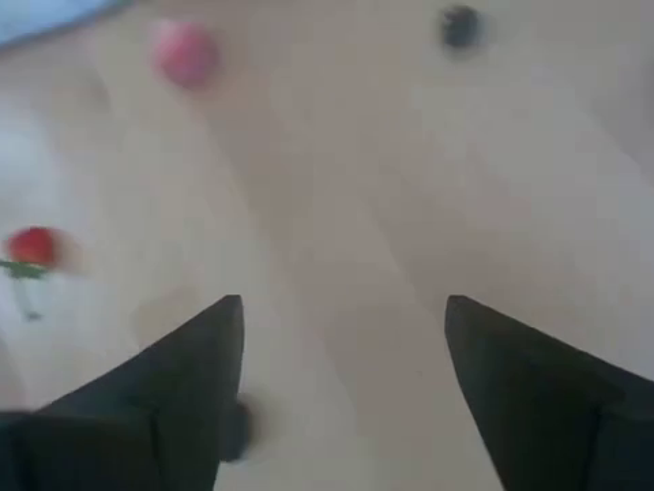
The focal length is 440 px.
Operator: Which way should the wrist shift in the image, left or right, to go from hovering above the red toy strawberry at (33, 244) to hovering above the pink berry?
Robot: Right.
Operator: From the camera's angle, does the pink berry head right if it's pushed at the red toy strawberry at (33, 244)?
Robot: No.
